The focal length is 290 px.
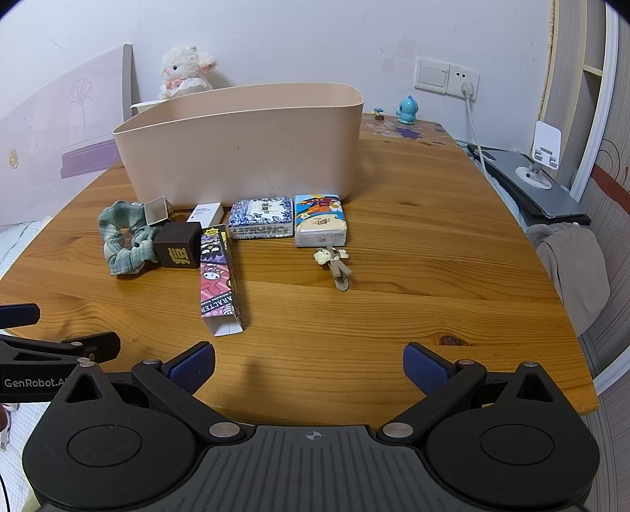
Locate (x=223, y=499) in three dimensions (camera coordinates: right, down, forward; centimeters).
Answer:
(-1.5, 3.7, 3.7)

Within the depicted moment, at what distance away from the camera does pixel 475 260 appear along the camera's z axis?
27.5cm

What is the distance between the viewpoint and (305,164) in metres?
0.29

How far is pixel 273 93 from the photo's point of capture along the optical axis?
40.1 cm

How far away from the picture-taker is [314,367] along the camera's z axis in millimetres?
198

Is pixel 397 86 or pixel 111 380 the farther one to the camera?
pixel 397 86

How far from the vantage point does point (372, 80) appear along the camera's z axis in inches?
24.72

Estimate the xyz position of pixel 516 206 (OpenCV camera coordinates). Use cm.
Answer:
(43.1, -14.9, 50.2)

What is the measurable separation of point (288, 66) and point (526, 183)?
2.144 feet

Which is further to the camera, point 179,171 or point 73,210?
point 73,210

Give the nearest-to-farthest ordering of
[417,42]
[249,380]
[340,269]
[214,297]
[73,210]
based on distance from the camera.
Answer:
[249,380] < [214,297] < [340,269] < [73,210] < [417,42]

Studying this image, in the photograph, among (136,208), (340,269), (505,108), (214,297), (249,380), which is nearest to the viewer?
(249,380)

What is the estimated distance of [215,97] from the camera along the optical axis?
39.9 cm

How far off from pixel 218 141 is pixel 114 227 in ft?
0.47

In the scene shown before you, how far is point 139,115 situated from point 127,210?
176 mm

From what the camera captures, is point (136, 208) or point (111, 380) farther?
point (136, 208)

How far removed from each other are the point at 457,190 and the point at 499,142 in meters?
0.52

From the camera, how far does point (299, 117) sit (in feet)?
0.82

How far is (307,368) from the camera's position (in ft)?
0.65

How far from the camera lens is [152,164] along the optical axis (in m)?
0.28

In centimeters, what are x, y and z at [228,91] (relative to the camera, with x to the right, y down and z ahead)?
(-13.5, -30.0, 39.4)

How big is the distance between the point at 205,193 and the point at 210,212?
0.084 ft

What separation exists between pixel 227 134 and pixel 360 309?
20.8 cm
